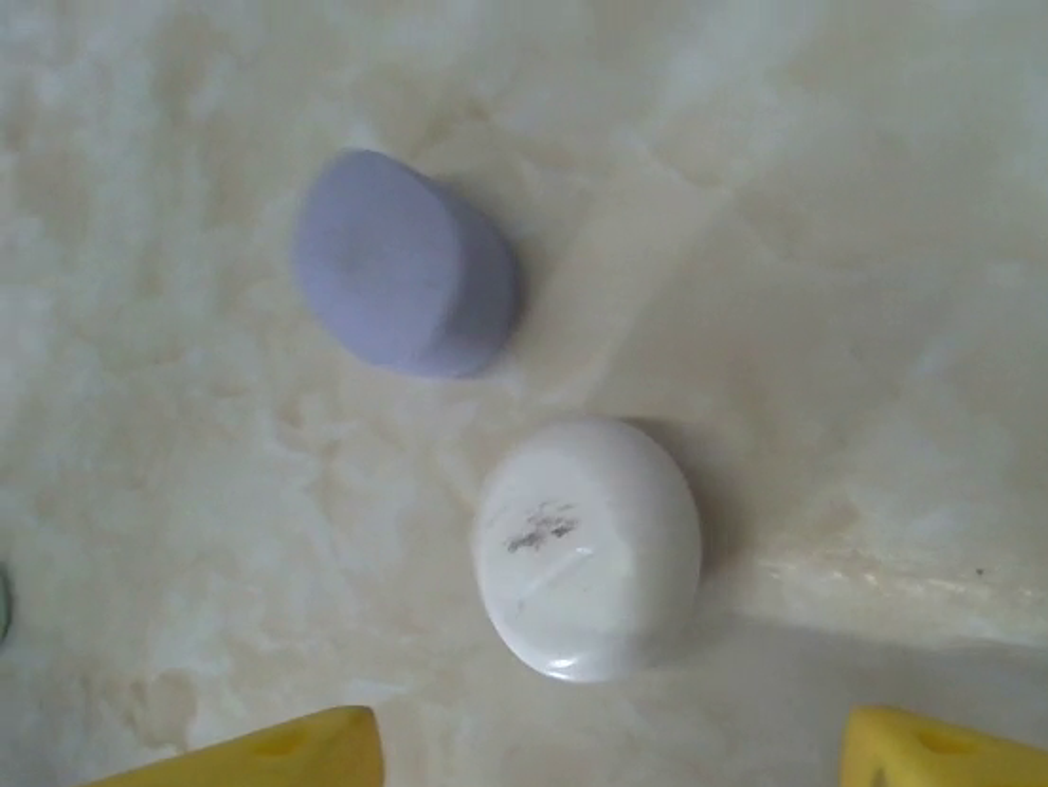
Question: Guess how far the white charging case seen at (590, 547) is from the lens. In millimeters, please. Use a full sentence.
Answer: The camera is separated from the white charging case seen at (590, 547) by 132 millimeters.

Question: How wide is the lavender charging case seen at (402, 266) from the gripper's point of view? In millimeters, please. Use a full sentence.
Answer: The lavender charging case seen at (402, 266) is roughly 41 millimeters across.

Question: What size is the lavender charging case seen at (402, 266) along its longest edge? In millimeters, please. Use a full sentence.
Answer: The estimated length of the lavender charging case seen at (402, 266) is 58 millimeters.

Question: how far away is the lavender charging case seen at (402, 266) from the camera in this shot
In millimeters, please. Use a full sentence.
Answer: The range from the camera to the lavender charging case seen at (402, 266) is 154 millimeters.

